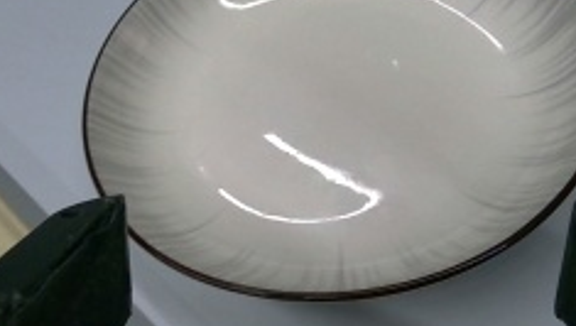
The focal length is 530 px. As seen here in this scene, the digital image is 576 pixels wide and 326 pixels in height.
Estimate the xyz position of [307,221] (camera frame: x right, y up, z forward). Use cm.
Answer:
(0.7, -2.1, 18.8)

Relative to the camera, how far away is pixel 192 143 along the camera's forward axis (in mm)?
217

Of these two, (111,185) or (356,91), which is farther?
(356,91)

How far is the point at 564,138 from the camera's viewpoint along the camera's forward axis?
0.554 ft

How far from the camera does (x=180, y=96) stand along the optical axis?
0.23m

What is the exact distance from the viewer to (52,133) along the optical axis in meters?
0.23

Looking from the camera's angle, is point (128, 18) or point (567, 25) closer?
point (567, 25)

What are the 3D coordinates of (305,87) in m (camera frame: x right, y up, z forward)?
(0.007, 0.031, 0.221)

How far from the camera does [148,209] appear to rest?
18.4 centimetres

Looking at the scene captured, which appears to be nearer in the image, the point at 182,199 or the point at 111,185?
the point at 111,185

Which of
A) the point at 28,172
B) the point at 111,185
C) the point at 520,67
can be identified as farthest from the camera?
the point at 28,172

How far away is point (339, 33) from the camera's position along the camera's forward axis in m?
0.23

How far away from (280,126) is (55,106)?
0.353 ft

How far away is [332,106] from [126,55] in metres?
0.08

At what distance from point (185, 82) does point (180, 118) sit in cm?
1.7

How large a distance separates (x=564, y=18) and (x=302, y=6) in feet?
0.35

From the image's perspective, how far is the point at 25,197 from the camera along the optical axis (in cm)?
21.7

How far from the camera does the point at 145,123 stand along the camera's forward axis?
0.21m

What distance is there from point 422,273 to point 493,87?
8.1 cm

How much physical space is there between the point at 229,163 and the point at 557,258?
0.12 meters

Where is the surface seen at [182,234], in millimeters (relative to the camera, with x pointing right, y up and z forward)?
(-37, -25, 185)

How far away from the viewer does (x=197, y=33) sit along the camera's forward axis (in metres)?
0.23

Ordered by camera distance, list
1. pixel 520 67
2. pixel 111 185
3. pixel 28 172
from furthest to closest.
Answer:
1. pixel 28 172
2. pixel 520 67
3. pixel 111 185
